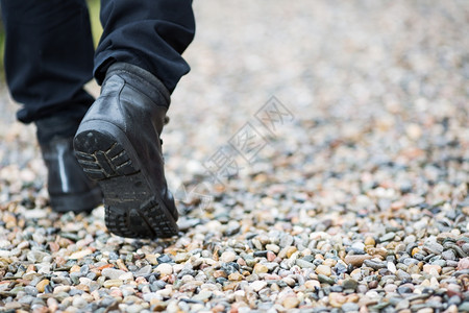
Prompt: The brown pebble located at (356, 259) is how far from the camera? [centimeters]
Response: 117.5 cm

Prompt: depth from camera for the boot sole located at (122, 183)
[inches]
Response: 46.0 in

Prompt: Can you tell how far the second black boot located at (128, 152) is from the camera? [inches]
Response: 44.7 in

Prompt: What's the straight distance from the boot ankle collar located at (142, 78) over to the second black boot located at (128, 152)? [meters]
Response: 0.111 m

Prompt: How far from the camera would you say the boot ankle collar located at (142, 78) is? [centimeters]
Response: 116.8 cm

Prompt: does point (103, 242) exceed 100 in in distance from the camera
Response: nope

